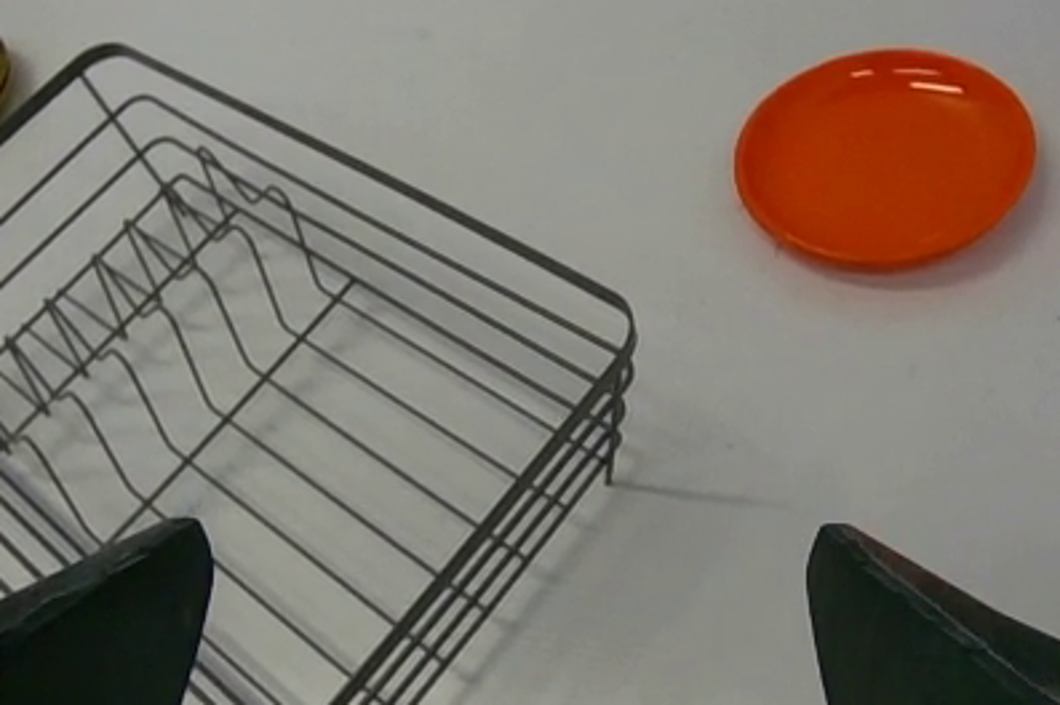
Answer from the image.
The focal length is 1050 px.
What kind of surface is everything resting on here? A plain, pale flat surface.
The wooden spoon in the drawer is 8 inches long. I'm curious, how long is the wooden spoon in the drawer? The wooden spoon is 8 inches long.
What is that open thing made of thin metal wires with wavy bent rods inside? It is a wire dish rack.
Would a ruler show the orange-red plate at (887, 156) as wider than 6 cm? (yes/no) Yes.
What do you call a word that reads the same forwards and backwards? A word that reads the same both ways is called a palindrome.
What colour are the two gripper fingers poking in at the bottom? The gripper fingers are very dark, close to black.
